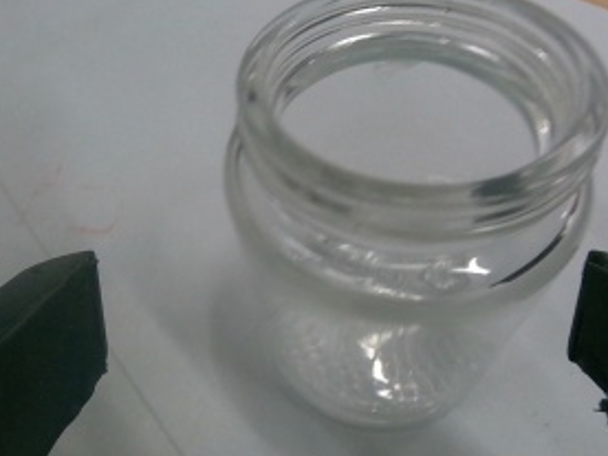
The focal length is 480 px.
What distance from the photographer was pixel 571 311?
0.16m

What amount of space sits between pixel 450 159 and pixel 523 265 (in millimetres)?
58

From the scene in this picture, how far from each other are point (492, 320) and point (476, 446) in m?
0.04

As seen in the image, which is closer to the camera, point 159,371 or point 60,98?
point 159,371

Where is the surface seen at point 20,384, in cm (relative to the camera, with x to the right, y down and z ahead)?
(-3.9, 2.2, 6.4)

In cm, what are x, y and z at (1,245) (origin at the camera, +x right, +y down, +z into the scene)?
(-12.3, 0.7, 18.9)

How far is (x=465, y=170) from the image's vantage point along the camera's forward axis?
0.20m

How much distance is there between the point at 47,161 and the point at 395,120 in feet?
0.53

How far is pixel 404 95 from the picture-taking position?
236mm

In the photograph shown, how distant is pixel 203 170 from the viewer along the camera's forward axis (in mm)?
209

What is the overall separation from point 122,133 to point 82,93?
0.137 feet

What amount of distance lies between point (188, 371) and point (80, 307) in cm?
8.3

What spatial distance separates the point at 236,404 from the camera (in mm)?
147

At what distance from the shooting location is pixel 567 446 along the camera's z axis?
13.5cm

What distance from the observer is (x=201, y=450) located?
0.457 ft

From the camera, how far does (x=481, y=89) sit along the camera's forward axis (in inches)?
9.30

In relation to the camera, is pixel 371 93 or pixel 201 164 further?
pixel 371 93

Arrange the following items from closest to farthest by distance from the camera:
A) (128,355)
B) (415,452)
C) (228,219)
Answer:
(415,452), (128,355), (228,219)

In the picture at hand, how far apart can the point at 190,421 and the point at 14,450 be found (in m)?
0.09

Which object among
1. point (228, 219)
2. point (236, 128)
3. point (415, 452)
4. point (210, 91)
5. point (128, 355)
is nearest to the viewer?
point (415, 452)

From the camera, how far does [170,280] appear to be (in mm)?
176

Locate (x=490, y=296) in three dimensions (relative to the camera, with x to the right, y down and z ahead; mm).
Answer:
(63, 23, 162)

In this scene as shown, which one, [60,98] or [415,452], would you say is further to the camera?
[60,98]
